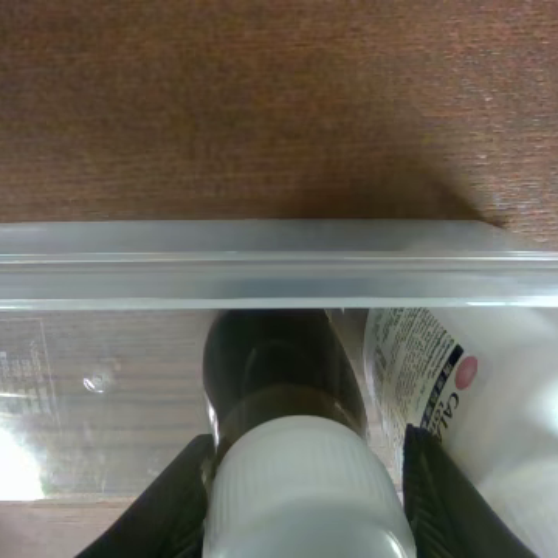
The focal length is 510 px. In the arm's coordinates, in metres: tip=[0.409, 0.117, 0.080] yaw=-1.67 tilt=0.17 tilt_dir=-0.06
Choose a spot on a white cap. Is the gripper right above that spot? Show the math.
White cap: pixel (295, 451)
Going straight down, the gripper lands at: (292, 310)
Error right in the picture ≈ 0.001 m
Error up in the picture ≈ 0.014 m, ignoring height (the point only appears below the landing spot because of the viewpoint)
Picture right, in the arm's axes = (cos(yaw), sin(yaw)) = (cos(-1.67), sin(-1.67)) = (-0.099, -0.995)
Picture up, in the arm's axes = (-sin(yaw), cos(yaw)) = (0.995, -0.099)
Move = error right × picture right + error up × picture up = 0.001 × (-0.099, -0.995) + 0.014 × (0.995, -0.099) = (0.014, -0.002) m
Goal = tip + move = (0.409, 0.117) + (0.014, -0.002) = (0.423, 0.115) m
Length of the move = √(0.014² + (-0.002)²) = 0.014 m
Lined up (within 0.02 m)? 0.014 < 0.02, so yes
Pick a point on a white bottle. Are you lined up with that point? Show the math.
White bottle: pixel (527, 419)
Going straight down, the gripper lands at: (292, 310)
Error right in the picture ≈ 0.038 m
Error up in the picture ≈ 0.016 m, ignoring height (the point only appears below the landing spot because of the viewpoint)
Picture right, in the arm's axes = (cos(yaw), sin(yaw)) = (cos(-1.67), sin(-1.67)) = (-0.099, -0.995)
Picture up, in the arm's axes = (-sin(yaw), cos(yaw)) = (0.995, -0.099)
Move = error right × picture right + error up × picture up = 0.038 × (-0.099, -0.995) + 0.016 × (0.995, -0.099) = (0.012, -0.039) m
Goal = tip + move = (0.409, 0.117) + (0.012, -0.039) = (0.421, 0.078) m
Length of the move = √(0.012² + (-0.039)²) = 0.041 m
Lined up (within 0.02 m)? 0.041 ≥ 0.02, so no
